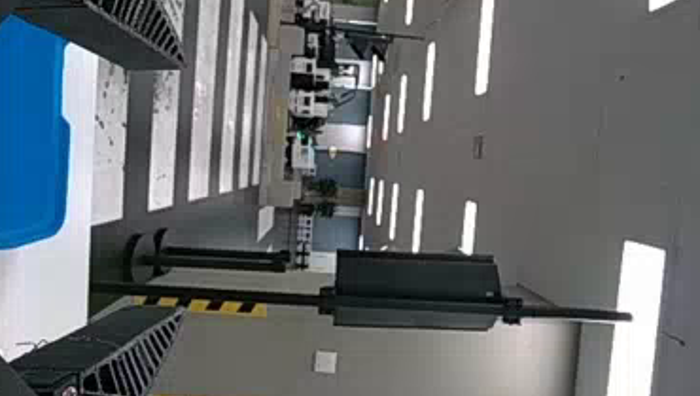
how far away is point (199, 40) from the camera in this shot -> 3.18 m
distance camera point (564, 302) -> 2.72 m
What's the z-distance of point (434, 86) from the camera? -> 6.49 m
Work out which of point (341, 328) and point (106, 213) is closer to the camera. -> point (106, 213)
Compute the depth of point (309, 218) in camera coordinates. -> 11.98 m
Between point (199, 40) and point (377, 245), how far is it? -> 7.58 m
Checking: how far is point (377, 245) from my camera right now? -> 10.12 m
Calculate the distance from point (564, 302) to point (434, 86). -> 4.50 m
